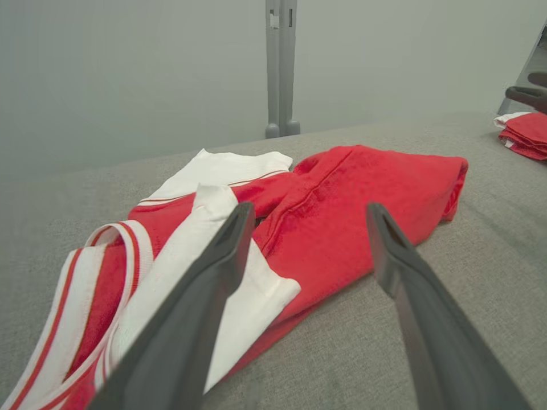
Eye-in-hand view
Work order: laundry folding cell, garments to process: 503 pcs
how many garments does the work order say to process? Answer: 503 pcs
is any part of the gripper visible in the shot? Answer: Yes, two dark gripper fingers are in the foreground.
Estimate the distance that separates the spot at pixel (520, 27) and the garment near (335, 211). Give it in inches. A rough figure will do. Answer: 44 in
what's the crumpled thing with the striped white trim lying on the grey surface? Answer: a piece of clothing or fabric
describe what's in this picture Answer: A two-finger gripper is over a crumpled red and white garment on a grey surface, with a folded red and white cloth at the right edge and pale panels behind.
